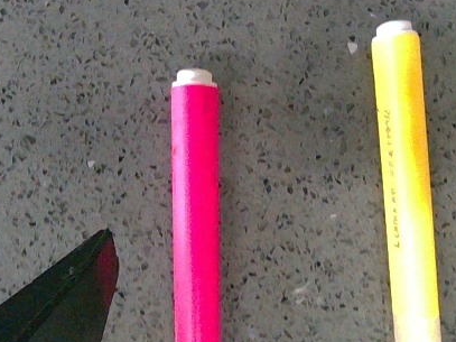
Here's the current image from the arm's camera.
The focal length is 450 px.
For the pink pen located at column 195, row 94 to get to the yellow marker located at column 394, row 45, it must be dragged across the image to the right.
Gripper direction (vertical, image) to get away from the pink pen located at column 195, row 94: down.
